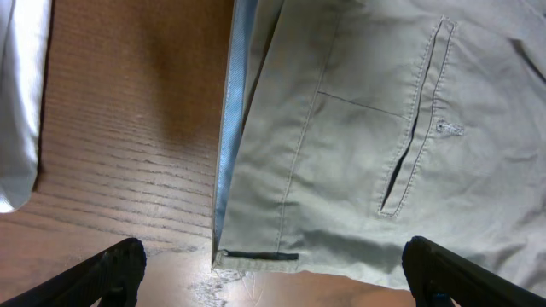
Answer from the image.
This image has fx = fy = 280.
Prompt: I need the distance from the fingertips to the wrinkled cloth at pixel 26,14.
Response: The fingertips are 7 inches from the wrinkled cloth at pixel 26,14.

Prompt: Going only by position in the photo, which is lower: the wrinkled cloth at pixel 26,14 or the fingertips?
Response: The fingertips are lower in the photo.

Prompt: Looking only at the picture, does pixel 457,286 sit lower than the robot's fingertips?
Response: Yes.

